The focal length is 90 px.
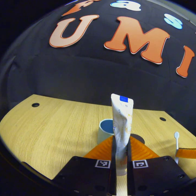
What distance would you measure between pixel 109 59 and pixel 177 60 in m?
0.497

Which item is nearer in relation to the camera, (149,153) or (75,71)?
(149,153)

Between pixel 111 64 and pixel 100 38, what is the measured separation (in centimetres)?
19.6

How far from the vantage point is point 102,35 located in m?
0.382

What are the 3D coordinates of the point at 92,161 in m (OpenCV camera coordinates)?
(-0.011, 0.071, 0.065)

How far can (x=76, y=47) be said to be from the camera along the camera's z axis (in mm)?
433

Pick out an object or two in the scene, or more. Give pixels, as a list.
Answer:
- brush (176,142)
- cup (106,130)

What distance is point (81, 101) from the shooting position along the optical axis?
592 millimetres

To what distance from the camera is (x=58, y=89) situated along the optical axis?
568 millimetres

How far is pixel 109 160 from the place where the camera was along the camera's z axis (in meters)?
0.067

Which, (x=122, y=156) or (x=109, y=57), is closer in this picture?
(x=122, y=156)

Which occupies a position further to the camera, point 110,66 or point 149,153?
point 110,66

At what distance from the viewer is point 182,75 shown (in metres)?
0.404

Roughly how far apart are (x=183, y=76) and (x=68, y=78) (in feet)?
2.763

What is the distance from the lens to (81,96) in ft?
1.882

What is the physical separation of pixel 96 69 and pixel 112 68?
95 mm

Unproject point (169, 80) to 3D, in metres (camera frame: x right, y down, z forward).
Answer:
(0.488, -0.146, 0.446)

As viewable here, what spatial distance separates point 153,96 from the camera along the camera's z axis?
0.517m
